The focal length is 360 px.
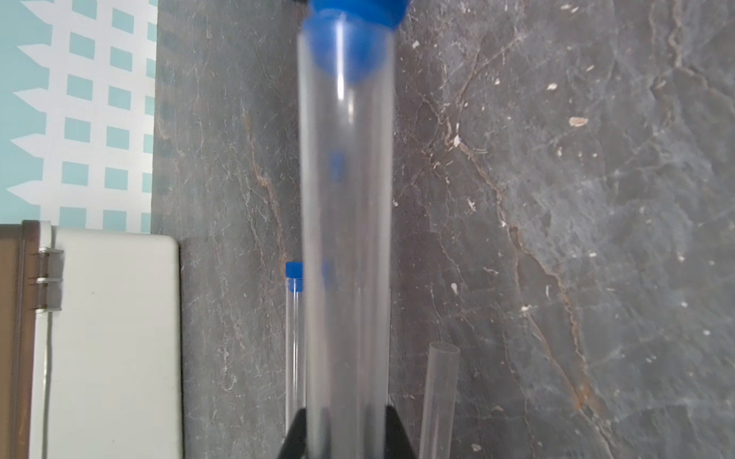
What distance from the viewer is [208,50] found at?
0.403 metres

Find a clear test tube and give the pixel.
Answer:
(346, 221)

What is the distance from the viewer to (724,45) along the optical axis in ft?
0.412

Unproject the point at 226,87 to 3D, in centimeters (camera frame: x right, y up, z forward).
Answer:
(-15.0, 14.1, 36.6)

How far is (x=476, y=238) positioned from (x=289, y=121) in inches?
7.17

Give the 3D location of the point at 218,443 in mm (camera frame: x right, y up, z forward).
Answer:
(-145, -195, 337)

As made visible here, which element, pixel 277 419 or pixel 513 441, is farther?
pixel 277 419

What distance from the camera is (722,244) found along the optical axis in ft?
0.406

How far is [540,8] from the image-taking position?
164 millimetres

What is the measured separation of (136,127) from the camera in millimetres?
547

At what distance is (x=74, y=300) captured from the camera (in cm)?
32.3

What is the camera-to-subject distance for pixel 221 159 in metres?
0.365

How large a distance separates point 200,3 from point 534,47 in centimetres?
42.8

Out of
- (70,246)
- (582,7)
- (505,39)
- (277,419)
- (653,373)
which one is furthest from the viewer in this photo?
(70,246)

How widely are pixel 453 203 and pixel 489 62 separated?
6.7cm

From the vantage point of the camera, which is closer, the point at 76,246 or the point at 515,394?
the point at 515,394

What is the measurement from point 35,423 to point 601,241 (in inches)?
16.88

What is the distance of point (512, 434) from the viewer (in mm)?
163
